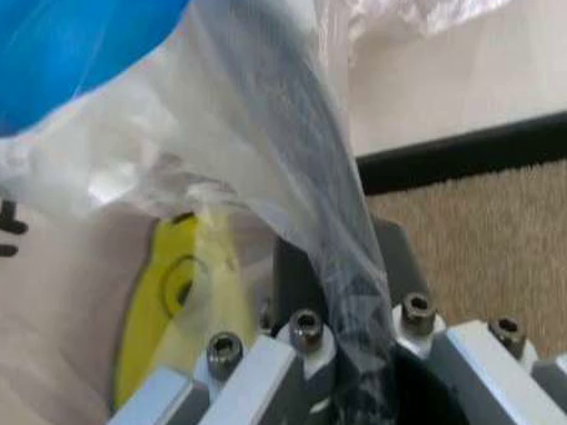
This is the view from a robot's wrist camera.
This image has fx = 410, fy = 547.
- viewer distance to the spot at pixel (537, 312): 37.8 centimetres
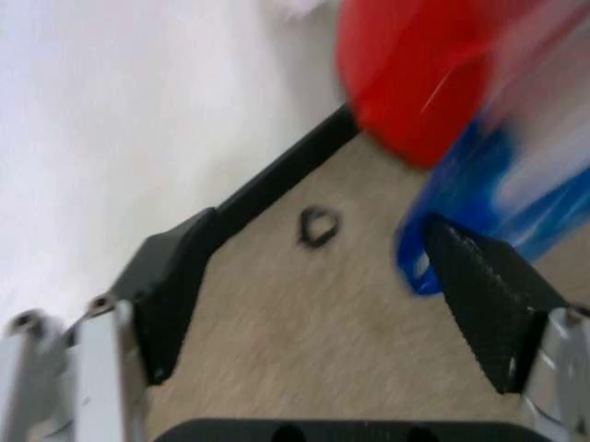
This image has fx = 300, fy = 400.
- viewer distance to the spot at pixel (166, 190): 40.4 centimetres
